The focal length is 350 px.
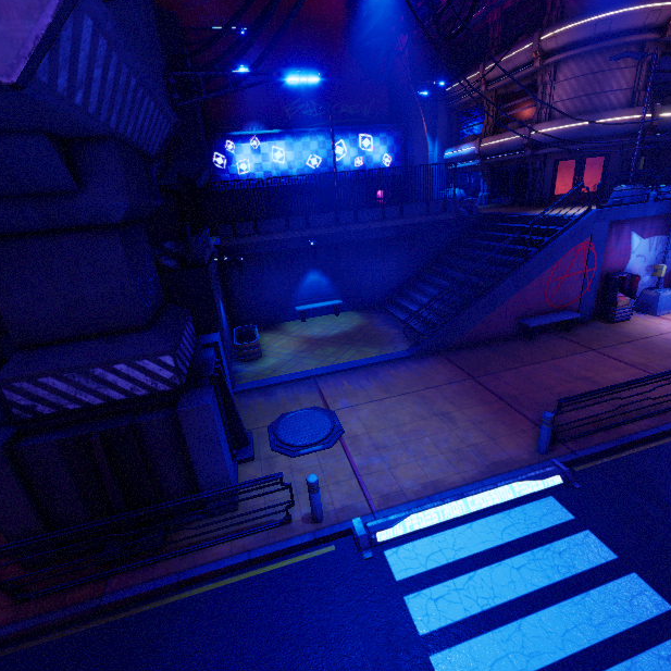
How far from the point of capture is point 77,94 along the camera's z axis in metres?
3.84

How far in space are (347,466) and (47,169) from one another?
7.89 metres

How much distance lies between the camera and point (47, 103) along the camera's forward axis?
11.6ft

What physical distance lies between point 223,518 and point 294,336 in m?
9.79

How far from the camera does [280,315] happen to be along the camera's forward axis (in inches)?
717

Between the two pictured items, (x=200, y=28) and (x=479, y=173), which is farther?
(x=479, y=173)

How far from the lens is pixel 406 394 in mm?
11112

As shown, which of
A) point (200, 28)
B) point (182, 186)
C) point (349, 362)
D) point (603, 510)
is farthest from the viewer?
point (200, 28)

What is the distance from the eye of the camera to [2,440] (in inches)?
233

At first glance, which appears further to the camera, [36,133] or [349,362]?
[349,362]

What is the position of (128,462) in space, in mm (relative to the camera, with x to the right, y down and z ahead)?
(-3873, 2383, 6531)

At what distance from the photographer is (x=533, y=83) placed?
21.9 meters

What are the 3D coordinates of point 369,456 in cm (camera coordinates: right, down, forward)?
(84, 299, 866)

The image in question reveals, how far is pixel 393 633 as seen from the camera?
535cm

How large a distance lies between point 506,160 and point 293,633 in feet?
95.7

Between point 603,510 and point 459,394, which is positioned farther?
point 459,394

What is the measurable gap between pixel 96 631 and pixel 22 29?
8000 millimetres

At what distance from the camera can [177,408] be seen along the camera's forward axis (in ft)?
21.0

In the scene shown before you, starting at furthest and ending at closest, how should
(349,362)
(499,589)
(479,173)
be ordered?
(479,173) → (349,362) → (499,589)

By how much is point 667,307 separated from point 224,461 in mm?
18795

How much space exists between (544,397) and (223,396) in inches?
358

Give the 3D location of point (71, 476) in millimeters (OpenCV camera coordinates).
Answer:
(-4871, 2604, 6419)

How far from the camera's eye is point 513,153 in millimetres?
23357
